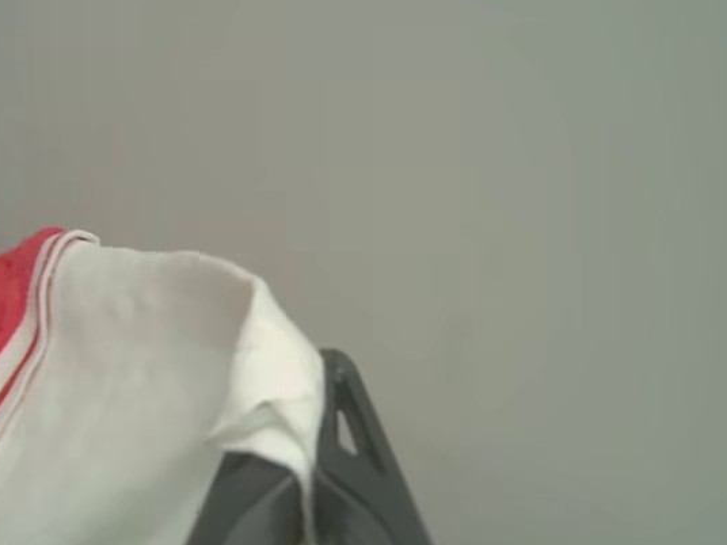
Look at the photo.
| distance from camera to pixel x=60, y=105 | 333 millimeters |
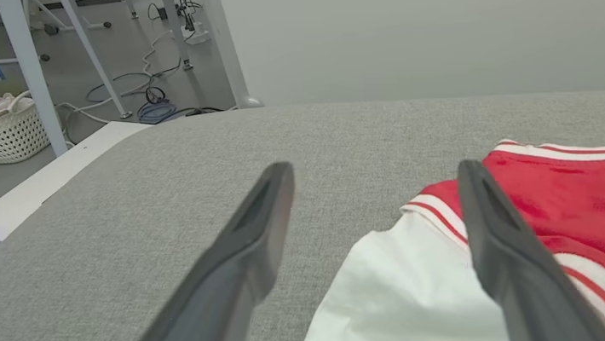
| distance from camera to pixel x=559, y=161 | 243 millimeters |
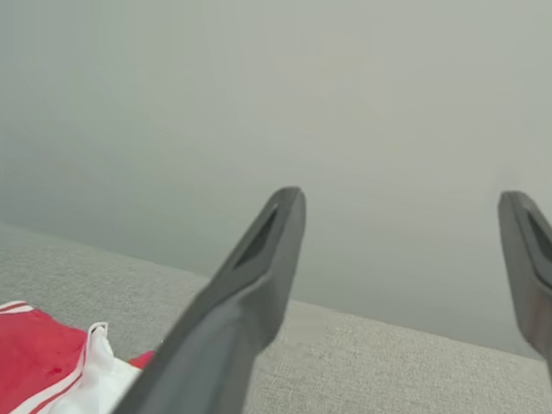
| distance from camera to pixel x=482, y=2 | 450 millimeters |
